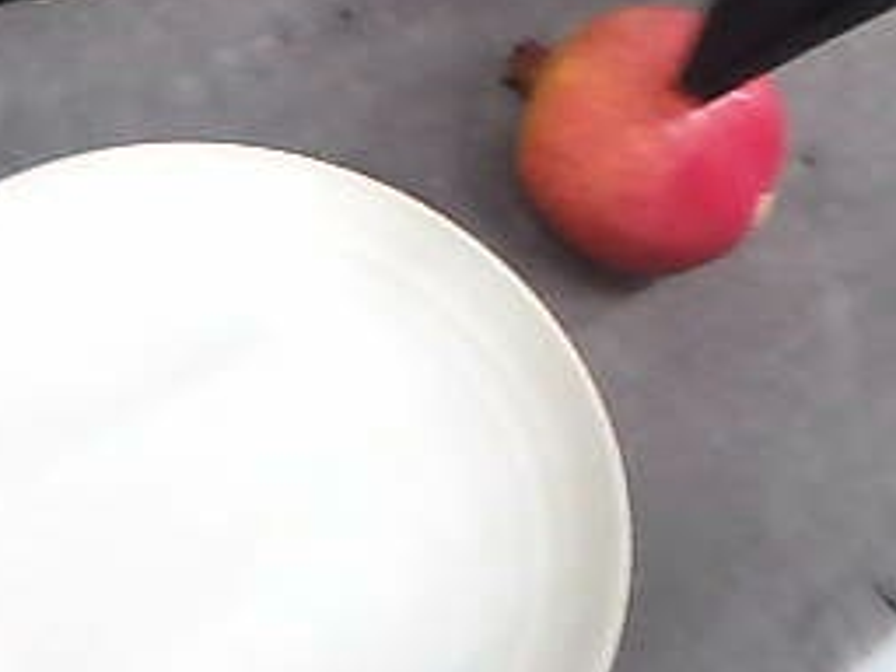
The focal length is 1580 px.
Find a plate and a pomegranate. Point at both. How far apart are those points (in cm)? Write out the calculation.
Plate: at (274, 453), depth ≈ 42.0 cm
Pomegranate: at (656, 180), depth ≈ 45.5 cm
Difference in the image plane ≈ 12.6 cm
Depth difference = 45.5 − 42.0 = 3.5 cm
Distance = √(difference in the image plane² + depth difference²) = √(12.6² + 3.5²) = 13.1 cm
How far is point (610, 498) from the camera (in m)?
0.42
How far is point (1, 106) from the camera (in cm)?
46.7
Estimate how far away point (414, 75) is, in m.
0.53
